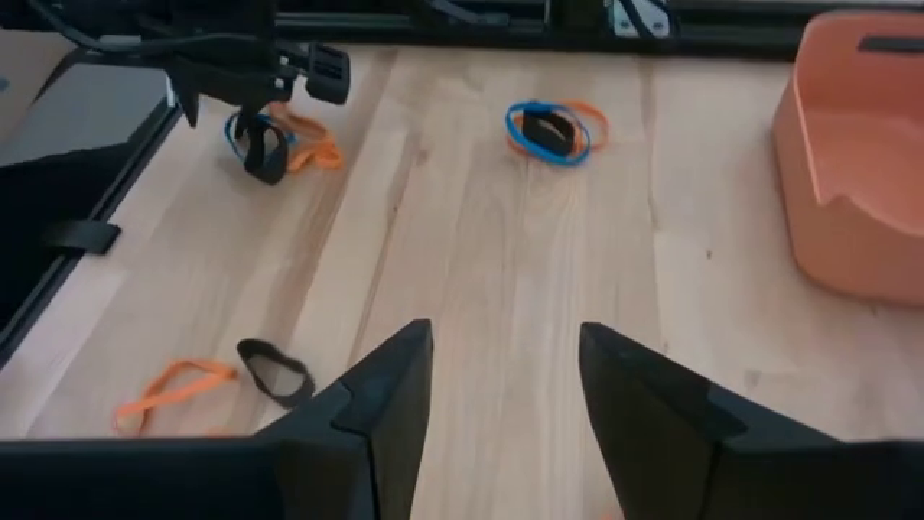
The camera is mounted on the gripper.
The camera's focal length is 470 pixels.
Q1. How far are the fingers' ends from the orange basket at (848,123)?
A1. roughly 426 millimetres

